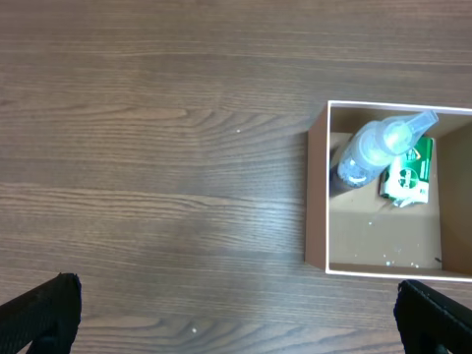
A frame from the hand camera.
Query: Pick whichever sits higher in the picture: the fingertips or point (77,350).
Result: The fingertips are higher in the picture.
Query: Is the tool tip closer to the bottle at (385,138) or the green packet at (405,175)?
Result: The bottle, it's closer.
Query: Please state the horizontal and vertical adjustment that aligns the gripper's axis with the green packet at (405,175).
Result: Move the gripper 21.0 cm to the right and 10.5 cm down.
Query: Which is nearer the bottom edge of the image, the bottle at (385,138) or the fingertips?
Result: The fingertips are closer to the bottom edge than the bottle at (385,138).
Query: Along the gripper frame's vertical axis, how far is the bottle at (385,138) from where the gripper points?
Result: In the gripper's frame, the vertical correction needed to align with the bottle at (385,138) is 2.2 cm down.
